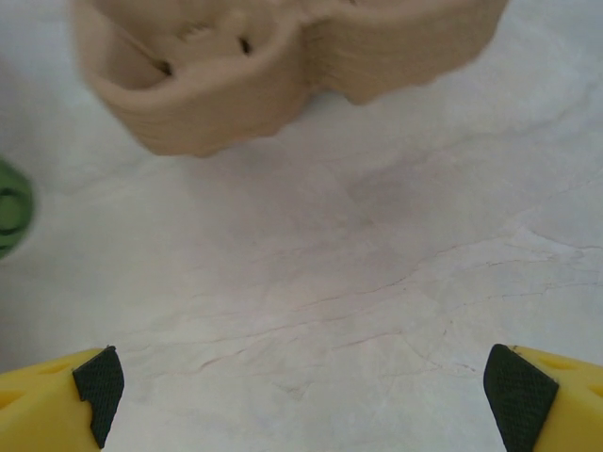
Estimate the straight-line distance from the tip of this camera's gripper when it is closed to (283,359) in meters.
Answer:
0.117

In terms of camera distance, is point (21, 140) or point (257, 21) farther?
point (21, 140)

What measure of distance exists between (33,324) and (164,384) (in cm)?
9.2

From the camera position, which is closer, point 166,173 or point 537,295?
point 537,295

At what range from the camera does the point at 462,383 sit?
0.191m

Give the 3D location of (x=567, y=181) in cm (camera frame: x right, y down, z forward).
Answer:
(16.0, -2.7, 21.7)

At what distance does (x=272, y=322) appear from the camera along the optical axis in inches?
8.23

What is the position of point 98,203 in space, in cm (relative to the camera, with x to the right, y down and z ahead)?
(-13.0, -1.5, 24.0)

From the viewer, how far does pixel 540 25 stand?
24.9 cm

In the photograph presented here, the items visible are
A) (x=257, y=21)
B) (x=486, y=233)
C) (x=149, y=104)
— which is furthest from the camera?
(x=486, y=233)

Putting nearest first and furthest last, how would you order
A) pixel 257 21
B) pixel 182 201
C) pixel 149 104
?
pixel 149 104 < pixel 257 21 < pixel 182 201

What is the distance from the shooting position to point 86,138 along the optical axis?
25.6 cm

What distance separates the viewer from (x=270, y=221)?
8.92 inches

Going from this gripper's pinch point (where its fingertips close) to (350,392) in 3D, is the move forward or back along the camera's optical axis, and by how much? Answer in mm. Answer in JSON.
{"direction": "forward", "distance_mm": 102}

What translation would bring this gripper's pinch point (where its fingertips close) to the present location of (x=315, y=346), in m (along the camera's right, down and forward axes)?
(0.008, 0.030, 0.111)

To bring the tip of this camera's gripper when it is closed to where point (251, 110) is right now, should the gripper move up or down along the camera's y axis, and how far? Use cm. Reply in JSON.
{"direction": "up", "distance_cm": 9.1}

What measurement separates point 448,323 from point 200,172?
17.4cm

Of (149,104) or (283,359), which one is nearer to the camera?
(149,104)

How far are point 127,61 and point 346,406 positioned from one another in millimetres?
205

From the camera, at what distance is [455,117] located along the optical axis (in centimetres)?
23.5

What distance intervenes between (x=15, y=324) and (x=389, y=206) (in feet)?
0.778

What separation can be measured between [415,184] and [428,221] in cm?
2.5

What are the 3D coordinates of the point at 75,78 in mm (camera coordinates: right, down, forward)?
(-164, -110, 272)

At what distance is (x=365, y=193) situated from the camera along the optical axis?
0.742 feet

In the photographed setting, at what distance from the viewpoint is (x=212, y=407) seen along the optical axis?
19.9 centimetres

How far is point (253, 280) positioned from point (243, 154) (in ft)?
0.270

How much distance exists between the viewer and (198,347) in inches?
8.22
